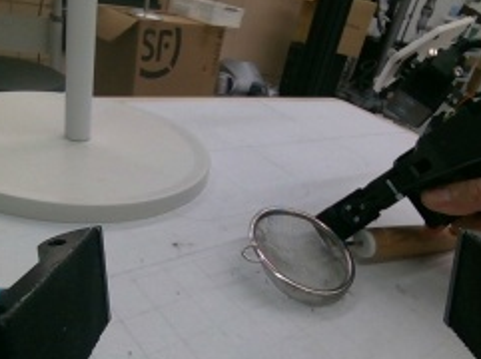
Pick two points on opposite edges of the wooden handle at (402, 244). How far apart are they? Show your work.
True size ≈ 2.3 cm
Edge pixels: (401, 226), (404, 257)
Size in pixels = √((404 − 401)² + (257 − 226)²) = 31 px
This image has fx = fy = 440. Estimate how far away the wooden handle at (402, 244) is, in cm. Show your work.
Depth = focal length × true size / size in pixels = 440 × 2.3 / 31 = 32.6 cm
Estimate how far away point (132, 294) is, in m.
0.220
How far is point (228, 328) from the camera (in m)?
0.216
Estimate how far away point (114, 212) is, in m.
0.267
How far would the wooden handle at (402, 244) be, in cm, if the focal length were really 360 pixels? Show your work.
Depth = focal length × true size / size in pixels = 360 × 2.3 / 31 = 26.7 cm
